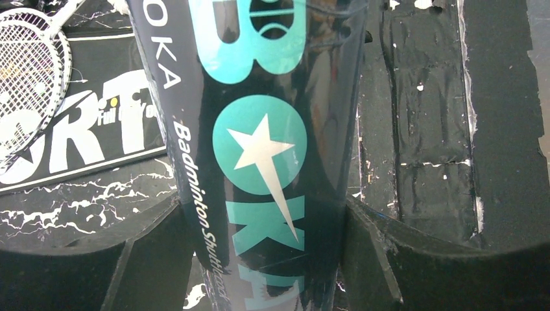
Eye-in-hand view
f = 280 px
### Estimate how far from the lens the black tube at (260, 161) is.
0.077 meters

### From the black tube at (260, 161), how far is the spot at (94, 195)?
0.353 meters

### How far from the camera would you say the spot at (237, 173) is?
0.079 meters

### depth of the spot at (155, 15)
0.063 meters

### Which has the larger distance to the camera, the spot at (258, 219) or the spot at (100, 125)?
the spot at (100, 125)

